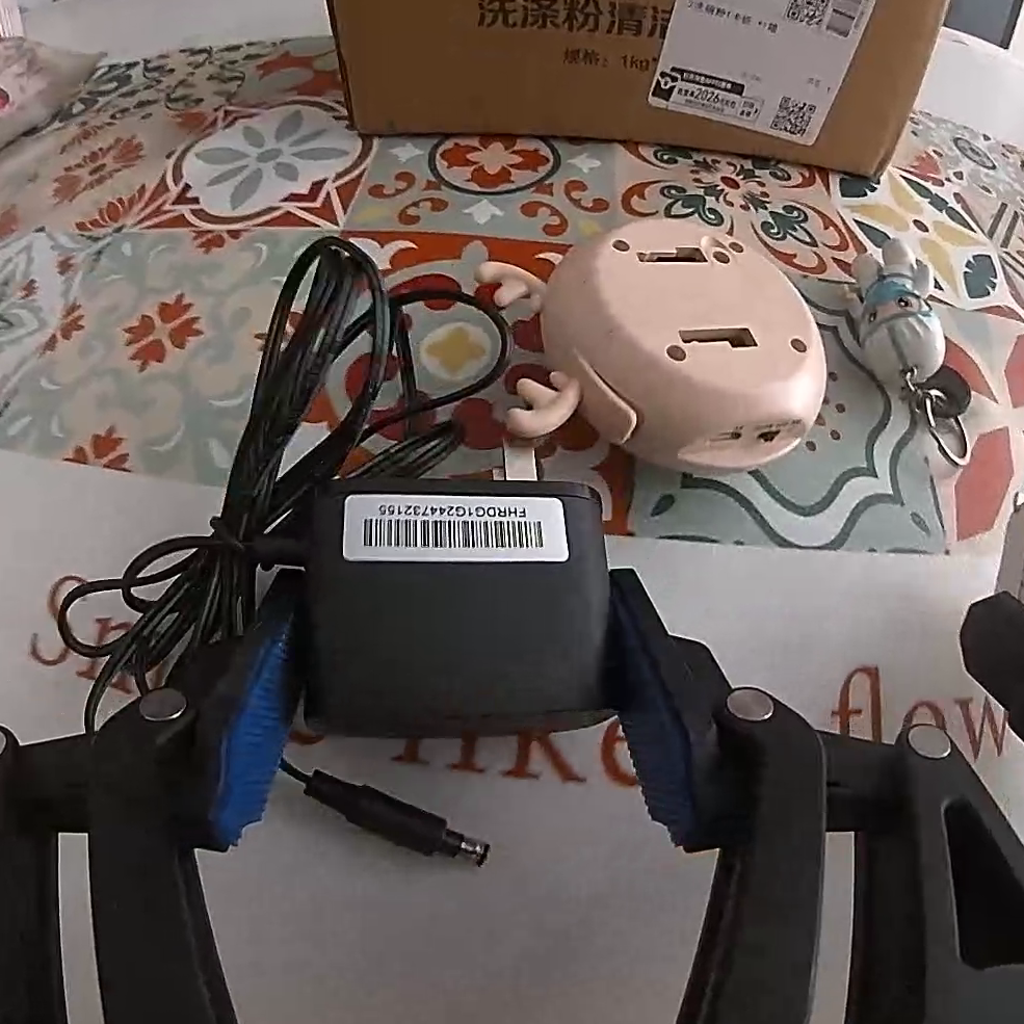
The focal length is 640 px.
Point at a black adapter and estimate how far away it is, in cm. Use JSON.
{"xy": [452, 599], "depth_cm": 10.0}
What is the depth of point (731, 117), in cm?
21.2
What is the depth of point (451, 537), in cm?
10.4
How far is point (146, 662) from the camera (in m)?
0.12
